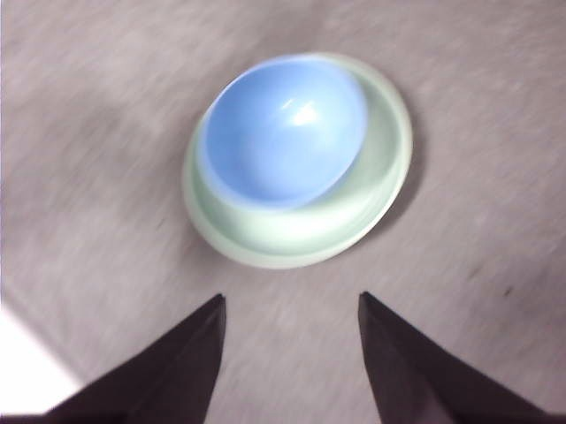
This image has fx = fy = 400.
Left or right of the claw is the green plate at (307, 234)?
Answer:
Should be right.
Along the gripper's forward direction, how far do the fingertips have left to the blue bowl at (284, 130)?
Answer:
26.4 centimeters along the approach axis.
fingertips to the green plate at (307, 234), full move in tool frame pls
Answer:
Move 1.4 centimeters right, 6.6 centimeters down and 19.7 centimeters forward.
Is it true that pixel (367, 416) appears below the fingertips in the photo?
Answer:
Yep.
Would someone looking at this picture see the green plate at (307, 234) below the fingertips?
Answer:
Nope.
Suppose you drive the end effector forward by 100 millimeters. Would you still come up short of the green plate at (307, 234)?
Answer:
Yep.
